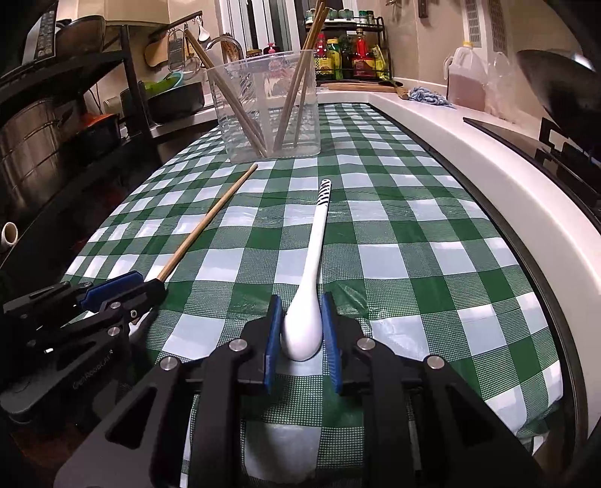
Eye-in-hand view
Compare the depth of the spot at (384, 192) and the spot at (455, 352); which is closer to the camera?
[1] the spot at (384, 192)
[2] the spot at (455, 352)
2
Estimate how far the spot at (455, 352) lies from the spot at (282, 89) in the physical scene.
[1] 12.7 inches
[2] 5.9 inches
1
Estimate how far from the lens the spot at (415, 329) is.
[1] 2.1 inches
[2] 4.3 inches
2
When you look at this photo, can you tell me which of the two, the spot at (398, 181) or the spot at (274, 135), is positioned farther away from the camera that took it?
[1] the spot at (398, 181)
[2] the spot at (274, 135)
2
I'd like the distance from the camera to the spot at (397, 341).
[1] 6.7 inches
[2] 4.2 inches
2
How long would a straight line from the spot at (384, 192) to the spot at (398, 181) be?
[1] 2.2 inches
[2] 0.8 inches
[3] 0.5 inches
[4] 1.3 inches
4
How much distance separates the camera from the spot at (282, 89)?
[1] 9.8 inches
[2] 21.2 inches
1
